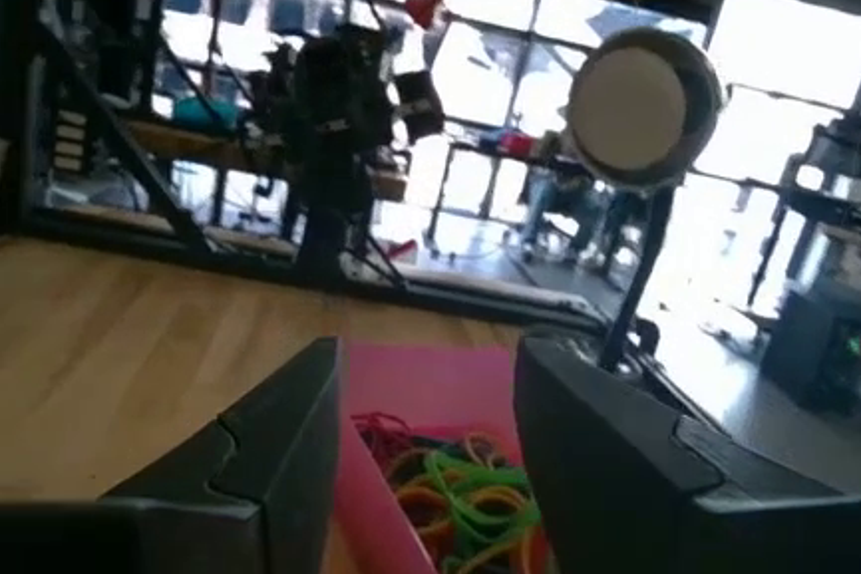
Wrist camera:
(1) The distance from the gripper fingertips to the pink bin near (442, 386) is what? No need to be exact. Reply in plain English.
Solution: Around 412 mm, I'd say.
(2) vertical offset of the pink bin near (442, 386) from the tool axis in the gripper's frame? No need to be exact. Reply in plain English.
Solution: Move 216 mm down.
